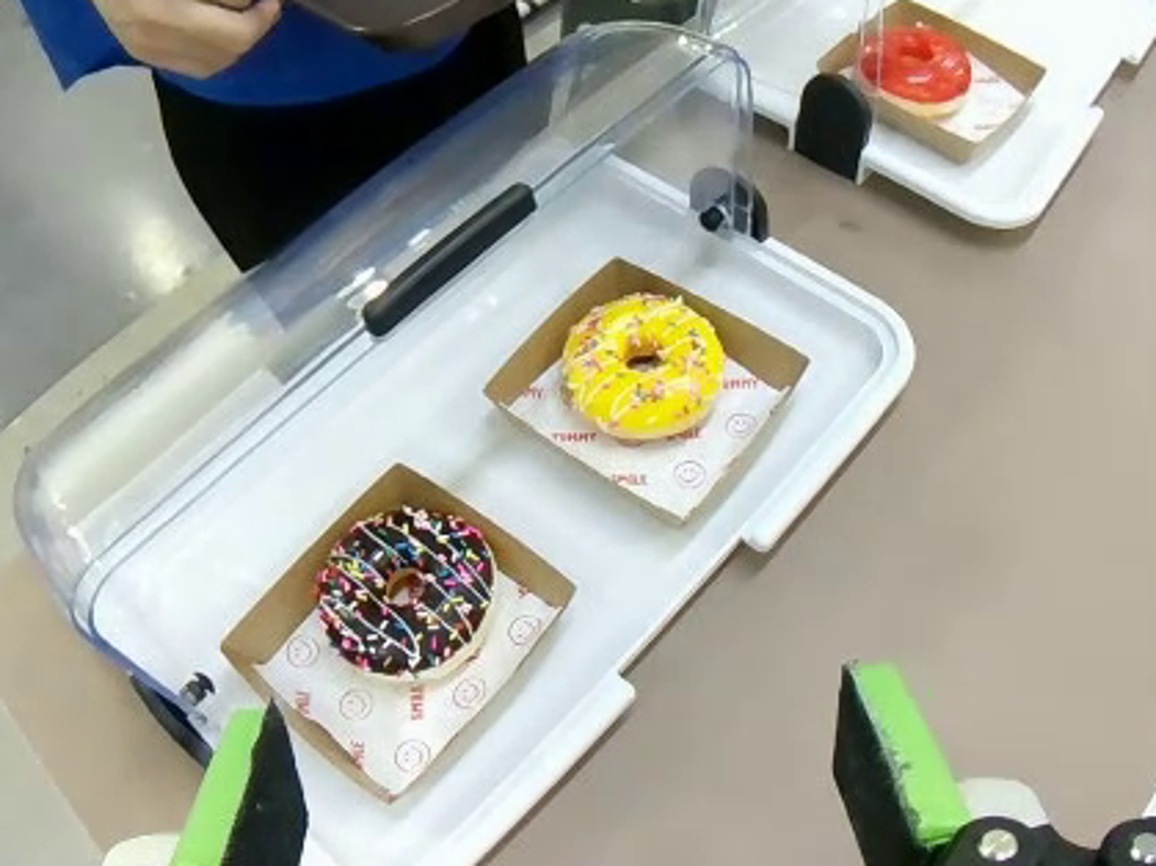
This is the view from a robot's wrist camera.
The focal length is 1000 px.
Which side of the sprinkled chocolate donut @ (x=404, y=588) would you tap to send it away from the middle of the picture, left or right? Format: JSON
=> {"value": "right"}
Which vertical edge of the picture, right or left, is furthest from the sprinkled chocolate donut @ (x=404, y=588)? Format: JSON
=> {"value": "right"}
